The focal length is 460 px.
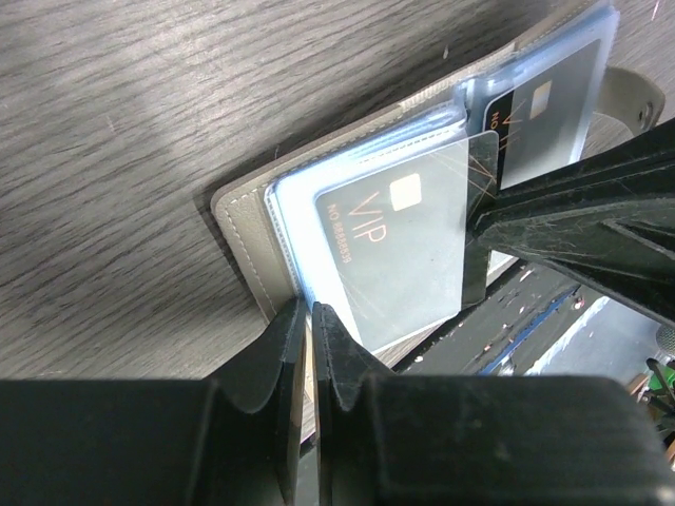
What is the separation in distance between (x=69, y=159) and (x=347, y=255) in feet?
0.258

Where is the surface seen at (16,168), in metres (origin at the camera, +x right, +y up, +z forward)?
(-0.064, 0.017, 0.086)

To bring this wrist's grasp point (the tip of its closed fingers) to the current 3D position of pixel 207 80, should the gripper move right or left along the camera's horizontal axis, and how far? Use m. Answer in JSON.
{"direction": "left", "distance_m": 0.019}

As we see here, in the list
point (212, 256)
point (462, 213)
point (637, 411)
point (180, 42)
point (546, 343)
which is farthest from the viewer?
point (546, 343)

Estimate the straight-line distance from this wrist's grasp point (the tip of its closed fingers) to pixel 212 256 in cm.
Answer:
3.9

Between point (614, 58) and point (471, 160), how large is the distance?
0.497 ft

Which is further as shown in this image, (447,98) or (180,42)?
(447,98)

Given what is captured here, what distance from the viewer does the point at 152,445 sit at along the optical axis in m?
0.031

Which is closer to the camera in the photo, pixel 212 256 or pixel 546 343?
pixel 212 256

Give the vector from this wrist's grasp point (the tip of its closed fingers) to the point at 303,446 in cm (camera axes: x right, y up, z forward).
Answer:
(-0.4, -6.4, 4.6)

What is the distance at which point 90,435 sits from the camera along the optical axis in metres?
0.030

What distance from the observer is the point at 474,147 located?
0.132 m

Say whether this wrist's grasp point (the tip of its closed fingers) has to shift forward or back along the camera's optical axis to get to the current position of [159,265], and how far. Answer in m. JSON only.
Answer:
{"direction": "back", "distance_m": 0.034}

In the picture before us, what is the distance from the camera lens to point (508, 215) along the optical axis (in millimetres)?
143

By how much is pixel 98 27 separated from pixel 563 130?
14.3 centimetres

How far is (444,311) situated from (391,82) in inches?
3.41

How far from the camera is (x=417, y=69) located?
146 mm

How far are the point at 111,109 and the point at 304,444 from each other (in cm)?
15.5

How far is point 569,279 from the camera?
0.313 m

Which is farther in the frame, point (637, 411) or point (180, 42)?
point (180, 42)

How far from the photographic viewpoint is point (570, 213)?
135 millimetres

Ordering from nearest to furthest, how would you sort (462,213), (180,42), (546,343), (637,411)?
(637,411) → (180,42) → (462,213) → (546,343)

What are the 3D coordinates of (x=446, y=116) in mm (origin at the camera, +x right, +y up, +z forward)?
(30, 38, 127)

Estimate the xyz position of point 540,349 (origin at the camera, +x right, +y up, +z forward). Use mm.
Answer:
(145, -69, 332)

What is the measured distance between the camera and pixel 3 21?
77 millimetres

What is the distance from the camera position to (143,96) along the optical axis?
9.6 centimetres

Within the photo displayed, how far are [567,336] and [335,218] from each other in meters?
0.303
